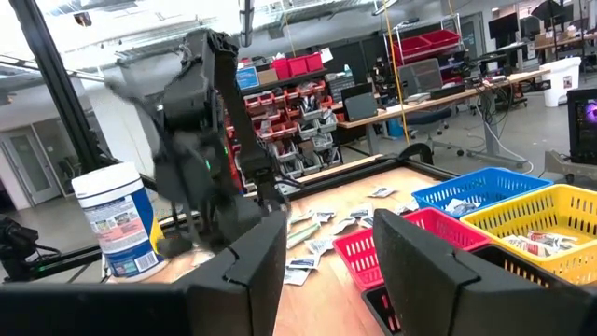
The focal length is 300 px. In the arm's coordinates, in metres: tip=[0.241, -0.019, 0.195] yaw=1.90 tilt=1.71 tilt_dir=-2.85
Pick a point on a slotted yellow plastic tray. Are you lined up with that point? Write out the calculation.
Slotted yellow plastic tray: pixel (556, 209)
Going straight down, the gripper lands: below the image
Gap right in the image ≈ 0.287 m
Gap up in the image ≈ 0.269 m
Image right, in the arm's axes = (cos(yaw), sin(yaw)) = (cos(1.90), sin(1.90)) = (-0.323, 0.946)
Image up, in the arm's axes = (-sin(yaw), cos(yaw)) = (-0.946, -0.323)
Move = gap right × image right + gap up × image up = 0.287 × (-0.323, 0.946) + 0.269 × (-0.946, -0.323) = (-0.347, 0.185) m
Target = tip + move = (0.241, -0.019) + (-0.347, 0.185) = (-0.106, 0.166) m
Distance to move = √((-0.347)² + 0.185²) = 0.393 m
Lined up (within 0.02 m)? 0.393 ≥ 0.02, so no
